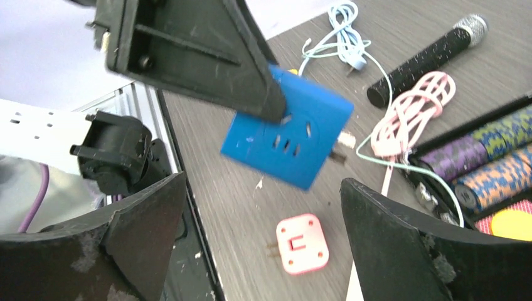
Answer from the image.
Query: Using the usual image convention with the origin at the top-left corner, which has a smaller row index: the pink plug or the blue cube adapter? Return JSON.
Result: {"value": "the blue cube adapter"}
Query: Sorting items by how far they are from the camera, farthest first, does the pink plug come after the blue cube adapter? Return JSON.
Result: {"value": "no"}
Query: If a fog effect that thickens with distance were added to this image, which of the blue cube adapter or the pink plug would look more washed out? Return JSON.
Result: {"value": "the pink plug"}
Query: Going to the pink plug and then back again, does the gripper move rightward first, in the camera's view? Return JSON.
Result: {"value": "yes"}
